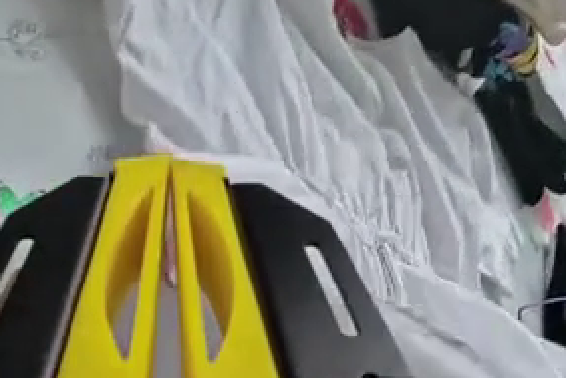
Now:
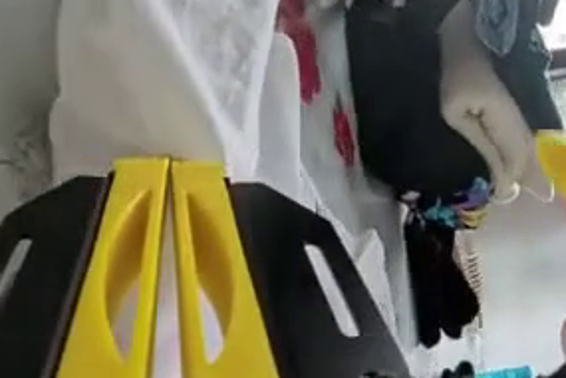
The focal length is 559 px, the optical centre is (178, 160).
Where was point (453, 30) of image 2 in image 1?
out of view
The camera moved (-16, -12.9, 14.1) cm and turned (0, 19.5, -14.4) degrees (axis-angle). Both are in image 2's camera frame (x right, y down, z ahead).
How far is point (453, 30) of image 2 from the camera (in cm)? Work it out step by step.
Same point in image 1: out of view, so can't triangulate
Depth by eye ~ 69.4 cm
